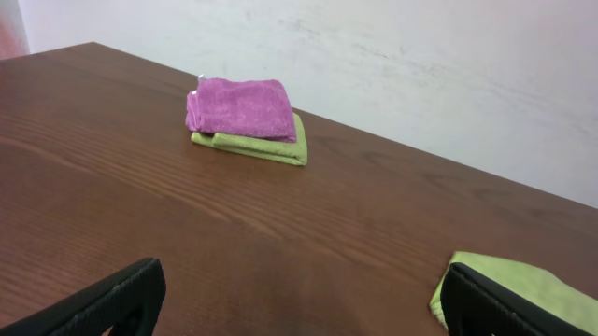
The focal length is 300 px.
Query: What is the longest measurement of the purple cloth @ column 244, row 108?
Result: 6 in
